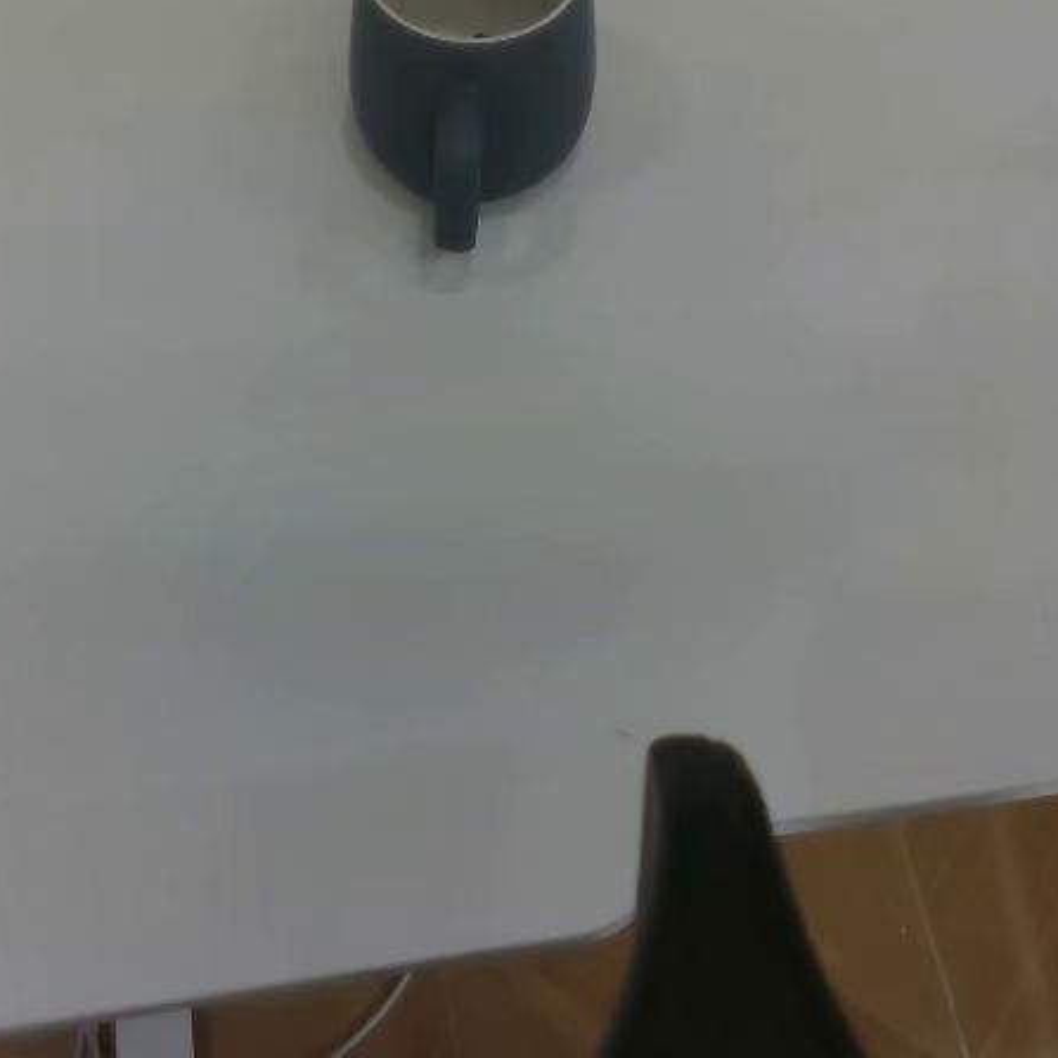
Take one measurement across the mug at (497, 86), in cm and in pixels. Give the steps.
Actual size: about 9.0 cm
Edges: (351, 86), (592, 86)
Size in pixels = 592 - 351 = 241 px
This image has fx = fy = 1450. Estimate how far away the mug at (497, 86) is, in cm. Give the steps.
Distance from the camera = focal length * actual size / size in pixels = 1450 * 9.0 / 241 = 54.1 cm
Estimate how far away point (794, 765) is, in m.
0.476
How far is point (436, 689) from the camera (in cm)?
48.8
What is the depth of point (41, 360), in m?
0.542
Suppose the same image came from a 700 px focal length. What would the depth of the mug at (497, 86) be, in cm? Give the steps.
Distance from the camera = focal length * actual size / size in pixels = 700 * 9.0 / 241 = 26.1 cm
